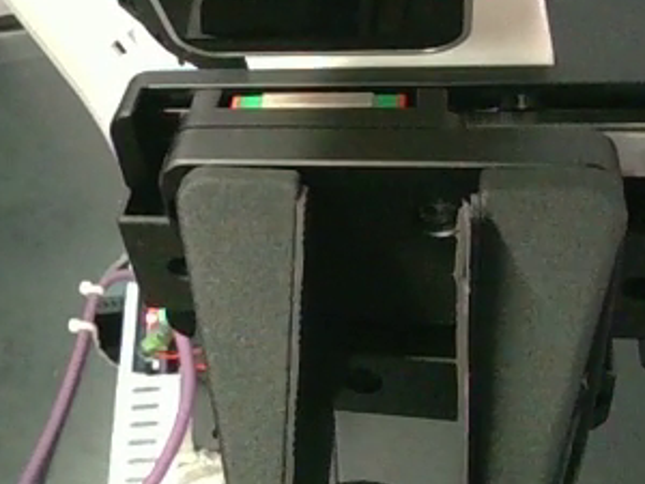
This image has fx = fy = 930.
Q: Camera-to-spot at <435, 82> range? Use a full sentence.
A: Looking through the camera, the spot at <435, 82> is about 15.3 cm away.
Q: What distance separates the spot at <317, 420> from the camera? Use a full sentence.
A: The distance from the camera to the spot at <317, 420> is 15.0 cm.
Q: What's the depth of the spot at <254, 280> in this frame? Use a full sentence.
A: The distance from the camera to the spot at <254, 280> is 13.9 cm.
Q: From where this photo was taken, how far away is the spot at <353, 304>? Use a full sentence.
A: Measured from the camera, the spot at <353, 304> is 16.8 cm away.
